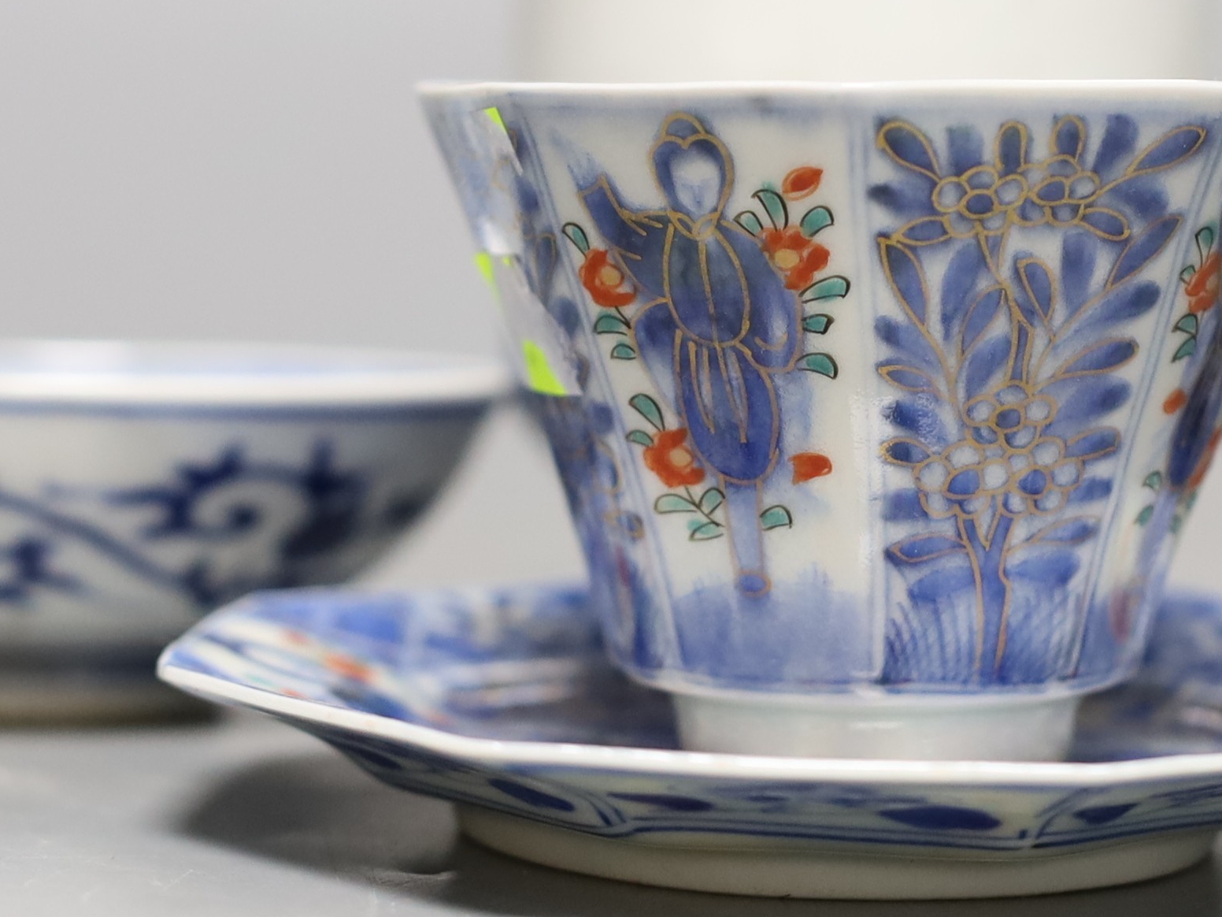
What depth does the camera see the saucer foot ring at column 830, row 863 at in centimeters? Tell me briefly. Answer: Close to 48.9 cm.
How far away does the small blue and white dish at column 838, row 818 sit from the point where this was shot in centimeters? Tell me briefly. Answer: Roughly 47.3 cm.
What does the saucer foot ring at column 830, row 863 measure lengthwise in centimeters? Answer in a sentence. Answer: I make the saucer foot ring at column 830, row 863 about 7.0 cm.
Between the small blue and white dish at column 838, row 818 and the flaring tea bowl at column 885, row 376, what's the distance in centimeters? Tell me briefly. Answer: roughly 4.1 cm
